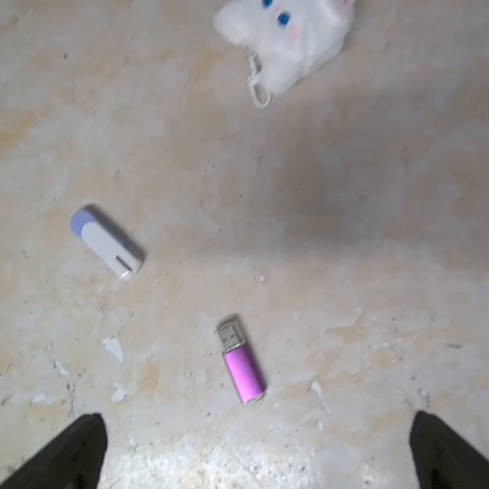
Work out how far the gripper fingertips are from the purple flash drive. Use m. -> roughly 0.119 metres
